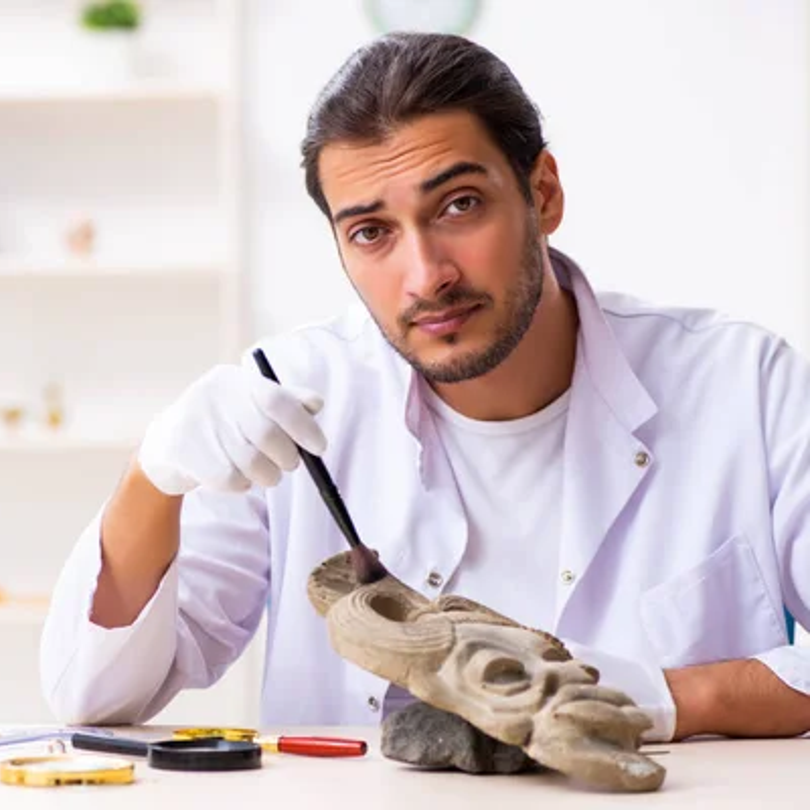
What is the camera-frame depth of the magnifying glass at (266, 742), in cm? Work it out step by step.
Edges: (173, 734), (367, 751)
Actual size parallel to the image plane: about 11.0 cm
Size in pixels = sqrt((367 - 173)^2 + (751 - 734)^2) = 195 px
Focal length: about 2370 px
Depth = focal length * actual size / size in pixels = 2370 * 11.0 / 195 = 133.7 cm
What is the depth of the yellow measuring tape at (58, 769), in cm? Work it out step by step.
Edges: (0, 771), (135, 771)
Actual size parallel to the image plane: about 7.2 cm
Size in pixels = 135 - 0 = 135 px
Depth = focal length * actual size / size in pixels = 2370 * 7.2 / 135 = 126.4 cm
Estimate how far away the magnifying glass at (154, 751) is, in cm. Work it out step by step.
Edges: (74, 747), (262, 756)
Actual size parallel to the image plane: about 10.2 cm
Size in pixels = sqrt((262 - 74)^2 + (756 - 747)^2) = 188 px
Depth = focal length * actual size / size in pixels = 2370 * 10.2 / 188 = 128.6 cm
